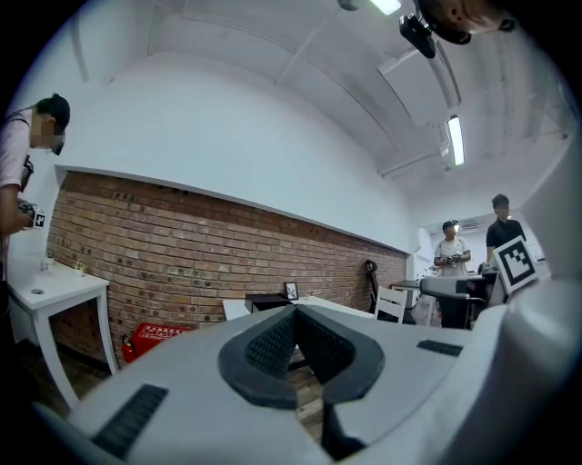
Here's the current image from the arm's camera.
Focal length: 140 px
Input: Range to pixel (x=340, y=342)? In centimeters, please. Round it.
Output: Approximately 6 cm
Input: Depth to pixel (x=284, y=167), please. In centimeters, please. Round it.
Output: Approximately 108 cm
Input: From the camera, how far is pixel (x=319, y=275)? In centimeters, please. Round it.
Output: Approximately 128 cm
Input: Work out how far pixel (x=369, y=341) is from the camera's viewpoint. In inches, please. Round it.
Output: Approximately 2 in
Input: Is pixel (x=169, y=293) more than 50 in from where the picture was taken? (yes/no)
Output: No
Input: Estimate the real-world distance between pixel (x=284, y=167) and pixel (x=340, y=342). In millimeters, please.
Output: Approximately 1189 mm
